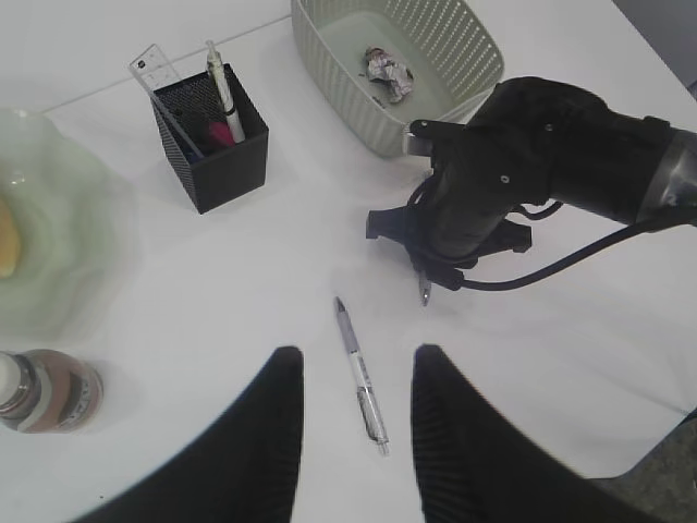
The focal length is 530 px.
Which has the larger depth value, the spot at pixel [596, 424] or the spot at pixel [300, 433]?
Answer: the spot at pixel [596, 424]
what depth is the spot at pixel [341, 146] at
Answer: 58cm
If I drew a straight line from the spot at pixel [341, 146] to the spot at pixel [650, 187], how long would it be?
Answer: 35cm
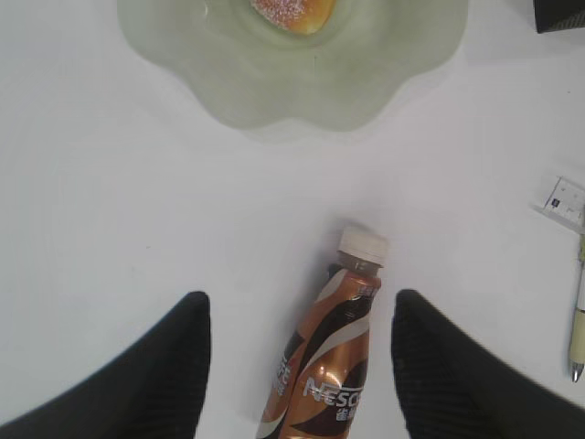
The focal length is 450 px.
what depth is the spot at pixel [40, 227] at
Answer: 32cm
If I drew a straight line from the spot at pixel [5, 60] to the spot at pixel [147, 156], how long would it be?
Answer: 12cm
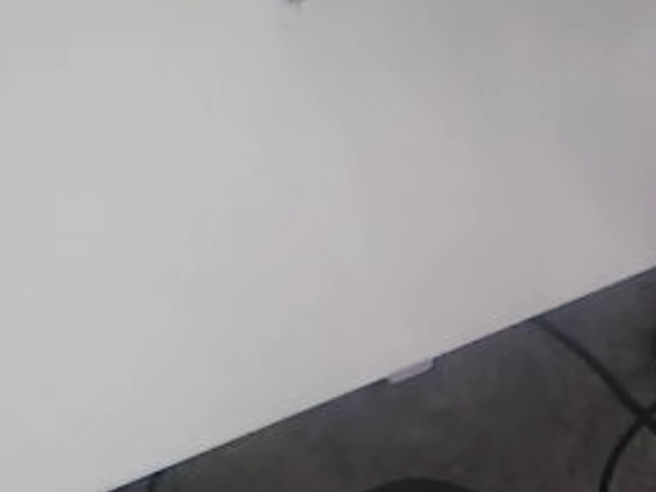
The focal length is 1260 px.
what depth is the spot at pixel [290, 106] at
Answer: 43cm
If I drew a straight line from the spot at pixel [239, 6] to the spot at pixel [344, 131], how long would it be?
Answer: 6cm
